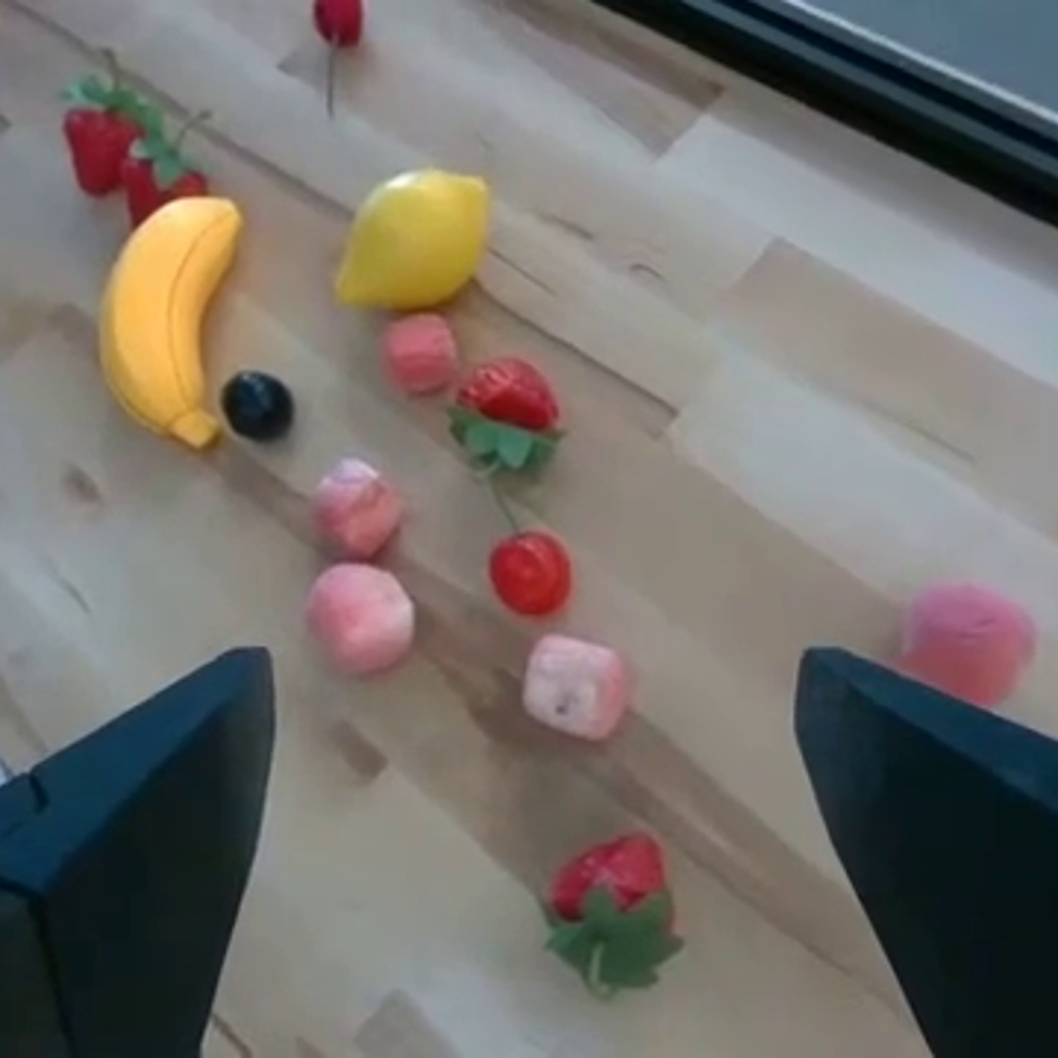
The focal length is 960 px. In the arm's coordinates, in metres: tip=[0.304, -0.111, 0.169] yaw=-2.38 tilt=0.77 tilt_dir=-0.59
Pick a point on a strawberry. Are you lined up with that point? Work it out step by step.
Strawberry: at (609, 894)
Where the gripper would land if lowered straight down: (641, 824)
Gap right in the picture ≈ -0.008 m
Gap up in the picture ≈ -0.019 m
Picture right, in the arm's axes = (cos(yaw), sin(yaw)) = (cos(-2.38), sin(-2.38)) = (-0.724, -0.690)
Picture up, in the arm's axes = (-sin(yaw), cos(yaw)) = (0.690, -0.724)
Move = gap right × picture right + gap up × picture up = -0.008 × (-0.724, -0.690) + (-0.019) × (0.690, -0.724) = (-0.007, 0.019) m
Goal = tip + move = (0.304, -0.111) + (-0.007, 0.019) = (0.297, -0.092) m
Distance to move = √((-0.007)² + 0.019²) = 0.02025 m
Lined up (within 0.02 m)? 0.02025 ≥ 0.02, so no
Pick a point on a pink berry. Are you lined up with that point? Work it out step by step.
Pink berry: at (577, 686)
Where the gripper would land if lowered straight down: (641, 824)
Gap right in the picture ≈ -0.015 m
Gap up in the picture ≈ 0.035 m
Picture right, in the arm's axes = (cos(yaw), sin(yaw)) = (cos(-2.38), sin(-2.38)) = (-0.724, -0.690)
Picture up, in the arm's axes = (-sin(yaw), cos(yaw)) = (0.690, -0.724)
Move = gap right × picture right + gap up × picture up = -0.015 × (-0.724, -0.690) + 0.035 × (0.690, -0.724) = (0.035, -0.015) m
Goal = tip + move = (0.304, -0.111) + (0.035, -0.015) = (0.339, -0.126) m
Distance to move = √(0.035² + (-0.015)²) = 0.038 m
Lined up (within 0.02 m)? 0.038 ≥ 0.02, so no
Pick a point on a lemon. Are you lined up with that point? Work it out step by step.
Lemon: at (421, 224)
Where the gripper would land if lowered straight down: (641, 824)
Gap right in the picture ≈ -0.057 m
Gap up in the picture ≈ 0.186 m
Picture right, in the arm's axes = (cos(yaw), sin(yaw)) = (cos(-2.38), sin(-2.38)) = (-0.724, -0.690)
Picture up, in the arm's axes = (-sin(yaw), cos(yaw)) = (0.690, -0.724)
Move = gap right × picture right + gap up × picture up = -0.057 × (-0.724, -0.690) + 0.186 × (0.690, -0.724) = (0.170, -0.095) m
Goal = tip + move = (0.304, -0.111) + (0.170, -0.095) = (0.474, -0.206) m
Distance to move = √(0.170² + (-0.095)²) = 0.195 m
Lined up (within 0.02 m)? 0.195 ≥ 0.02, so no
